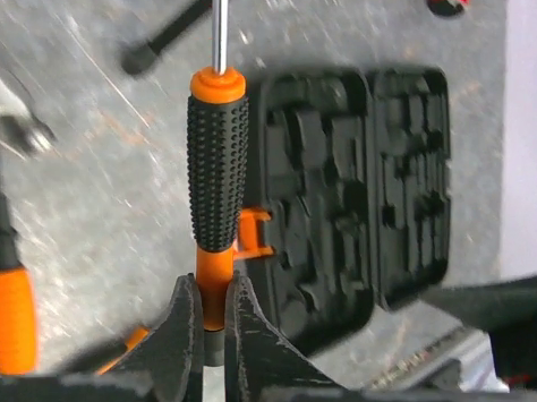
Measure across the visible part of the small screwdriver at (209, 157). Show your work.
Actual size: about 1.3 cm
Edge pixels: (188, 157), (245, 157)
Size in pixels = 245 - 188 = 57 px
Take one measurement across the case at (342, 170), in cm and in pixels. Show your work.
Actual size: about 25.3 cm
Edge pixels: (341, 69), (345, 336)
Size in pixels = sqrt((345 - 341)^2 + (336 - 69)^2) = 267 px
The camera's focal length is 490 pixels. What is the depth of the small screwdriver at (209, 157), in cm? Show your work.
Distance = focal length * actual size / size in pixels = 490 * 1.3 / 57 = 11.2 cm
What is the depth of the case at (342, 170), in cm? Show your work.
Distance = focal length * actual size / size in pixels = 490 * 25.3 / 267 = 46.4 cm
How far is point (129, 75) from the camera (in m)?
0.334
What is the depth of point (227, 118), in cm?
10.3
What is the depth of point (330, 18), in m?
0.457
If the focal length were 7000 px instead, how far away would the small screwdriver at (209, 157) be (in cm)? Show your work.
Distance = focal length * actual size / size in pixels = 7000 * 1.3 / 57 = 159.6 cm
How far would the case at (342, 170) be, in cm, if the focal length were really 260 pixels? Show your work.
Distance = focal length * actual size / size in pixels = 260 * 25.3 / 267 = 24.6 cm
